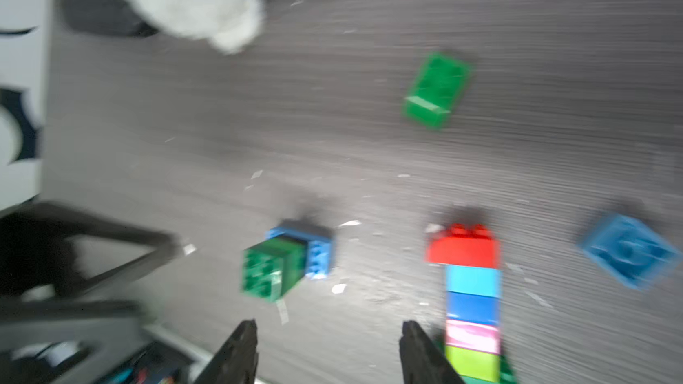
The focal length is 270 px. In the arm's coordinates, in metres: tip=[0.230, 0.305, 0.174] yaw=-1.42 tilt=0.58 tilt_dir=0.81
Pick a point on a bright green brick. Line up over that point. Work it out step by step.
Bright green brick: at (476, 364)
Spot straight below the gripper: (402, 236)
Gap right in the picture ≈ 0.058 m
Gap up in the picture ≈ -0.077 m
Picture right, in the arm's axes = (cos(yaw), sin(yaw)) = (cos(-1.42), sin(-1.42)) = (0.150, -0.989)
Picture up, in the arm's axes = (-sin(yaw), cos(yaw)) = (0.989, 0.150)
Move = gap right * picture right + gap up * picture up = 0.058 * (0.150, -0.989) + (-0.077) * (0.989, 0.150) = (-0.067, -0.069) m
Goal = tip + move = (0.230, 0.305) + (-0.067, -0.069) = (0.163, 0.236) m
Distance to move = sqrt((-0.067)^2 + (-0.069)^2) = 0.096 m
Lined up before moving (within 0.02 m)? 0.096 >= 0.02, so no
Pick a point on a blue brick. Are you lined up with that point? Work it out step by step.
Blue brick: at (623, 245)
Spot straight below the gripper: (402, 236)
Gap right in the picture ≈ 0.145 m
Gap up in the picture ≈ 0.009 m, ignoring height (the point only appears below the landing spot because of the viewpoint)
Picture right, in the arm's axes = (cos(yaw), sin(yaw)) = (cos(-1.42), sin(-1.42)) = (0.150, -0.989)
Picture up, in the arm's axes = (-sin(yaw), cos(yaw)) = (0.989, 0.150)
Move = gap right * picture right + gap up * picture up = 0.145 * (0.150, -0.989) + 0.009 * (0.989, 0.150) = (0.031, -0.142) m
Goal = tip + move = (0.230, 0.305) + (0.031, -0.142) = (0.261, 0.163) m
Distance to move = sqrt(0.031^2 + (-0.142)^2) = 0.145 m
Lined up (within 0.02 m)? 0.145 >= 0.02, so no
